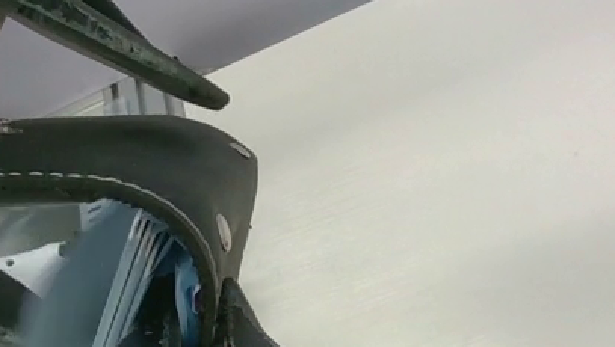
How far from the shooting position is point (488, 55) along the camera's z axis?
1.919 ft

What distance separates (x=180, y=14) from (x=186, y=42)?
0.038 meters

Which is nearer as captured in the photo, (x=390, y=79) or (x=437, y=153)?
(x=437, y=153)

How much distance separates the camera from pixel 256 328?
4.29 inches

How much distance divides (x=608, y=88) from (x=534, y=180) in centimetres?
9.3

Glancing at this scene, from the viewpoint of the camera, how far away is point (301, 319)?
51.2cm

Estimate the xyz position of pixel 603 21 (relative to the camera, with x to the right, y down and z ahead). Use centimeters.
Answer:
(23.2, -11.9, 56.9)

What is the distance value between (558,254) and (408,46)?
0.231m

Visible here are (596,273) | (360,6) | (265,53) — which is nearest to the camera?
(596,273)

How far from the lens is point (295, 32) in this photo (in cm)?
71.5

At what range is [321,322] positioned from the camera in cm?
50.6

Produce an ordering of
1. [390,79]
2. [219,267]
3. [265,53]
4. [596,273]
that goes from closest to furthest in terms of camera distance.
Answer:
[219,267] → [596,273] → [390,79] → [265,53]

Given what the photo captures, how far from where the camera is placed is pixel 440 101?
57.5 cm

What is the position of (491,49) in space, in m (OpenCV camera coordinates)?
(0.151, -0.103, 0.587)

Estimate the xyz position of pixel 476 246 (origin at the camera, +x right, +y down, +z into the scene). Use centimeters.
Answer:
(12.2, 5.5, 50.3)

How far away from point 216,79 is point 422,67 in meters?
0.203

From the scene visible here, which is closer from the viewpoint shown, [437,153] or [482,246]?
[482,246]

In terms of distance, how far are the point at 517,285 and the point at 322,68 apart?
268mm

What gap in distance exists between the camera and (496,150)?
53.8 centimetres

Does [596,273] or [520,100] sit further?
[520,100]

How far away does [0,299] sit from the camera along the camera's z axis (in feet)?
0.487

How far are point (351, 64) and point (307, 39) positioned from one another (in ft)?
0.193

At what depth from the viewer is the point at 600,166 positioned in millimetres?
508
